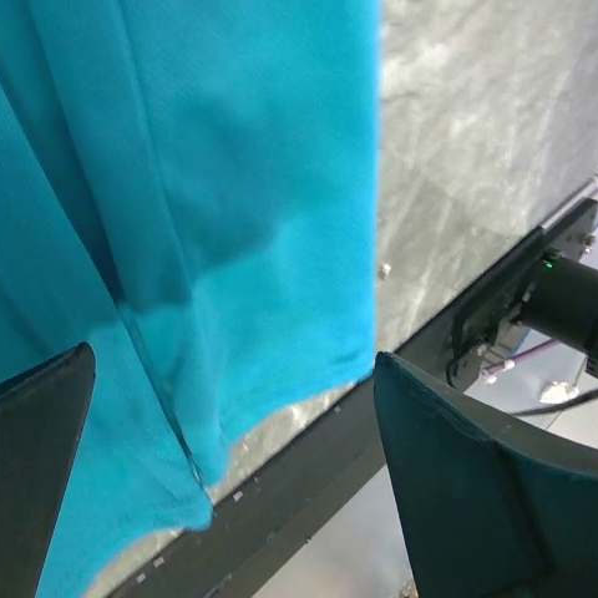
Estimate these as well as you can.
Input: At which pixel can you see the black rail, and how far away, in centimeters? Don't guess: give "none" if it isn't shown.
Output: 328,497, 34.3 centimeters
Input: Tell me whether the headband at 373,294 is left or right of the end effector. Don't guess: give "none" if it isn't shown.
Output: none
